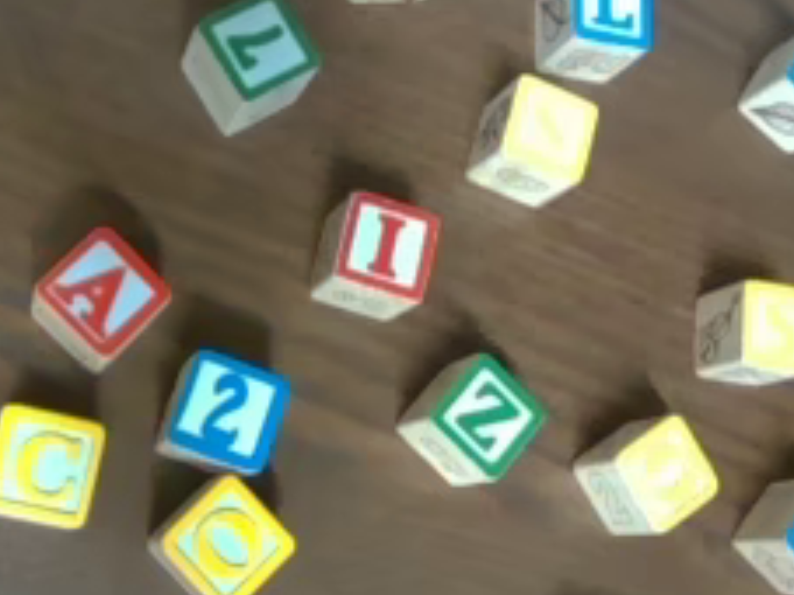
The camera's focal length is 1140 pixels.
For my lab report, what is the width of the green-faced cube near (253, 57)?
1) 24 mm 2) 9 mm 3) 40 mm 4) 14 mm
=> 3)
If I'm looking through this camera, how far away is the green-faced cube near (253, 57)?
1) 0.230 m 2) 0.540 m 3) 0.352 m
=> 3)
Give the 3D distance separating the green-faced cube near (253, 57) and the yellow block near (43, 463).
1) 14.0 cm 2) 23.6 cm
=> 1)
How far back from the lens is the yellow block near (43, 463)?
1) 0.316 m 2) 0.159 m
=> 1)
